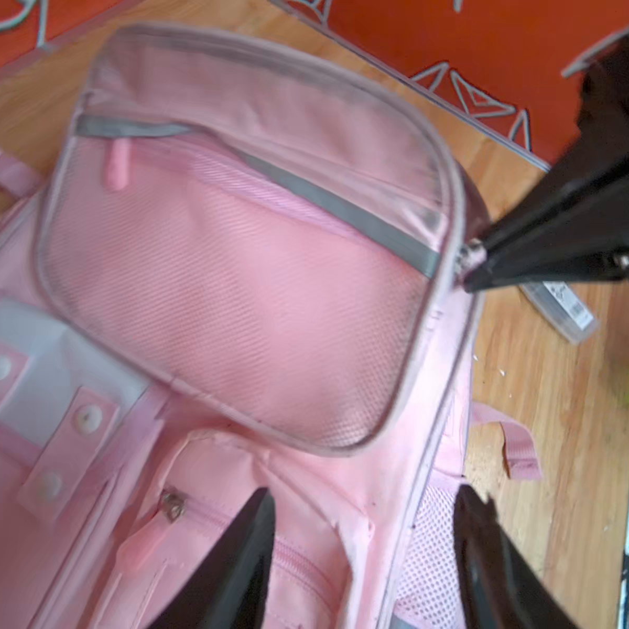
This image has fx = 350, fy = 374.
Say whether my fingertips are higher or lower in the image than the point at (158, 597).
higher

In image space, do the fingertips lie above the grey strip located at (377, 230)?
no

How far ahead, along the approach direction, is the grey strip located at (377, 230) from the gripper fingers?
7.9 cm

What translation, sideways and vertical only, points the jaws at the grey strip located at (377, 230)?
0.8 cm to the right, 4.8 cm up

